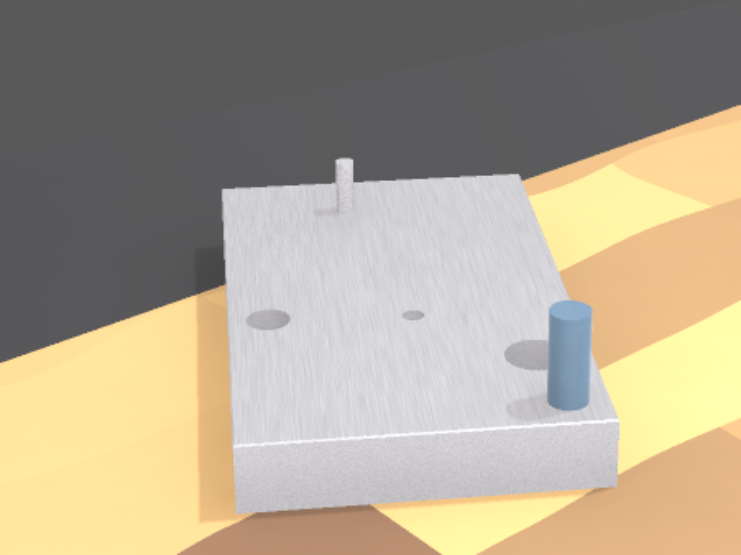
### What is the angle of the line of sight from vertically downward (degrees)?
64 deg

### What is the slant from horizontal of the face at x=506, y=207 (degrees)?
0 deg

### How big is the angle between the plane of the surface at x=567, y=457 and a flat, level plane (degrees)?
90 deg

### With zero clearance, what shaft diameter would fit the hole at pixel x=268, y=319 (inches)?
0.5 in

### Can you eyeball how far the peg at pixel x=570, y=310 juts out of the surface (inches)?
1.1 in

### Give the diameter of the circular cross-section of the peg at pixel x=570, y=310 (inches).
0.5 in

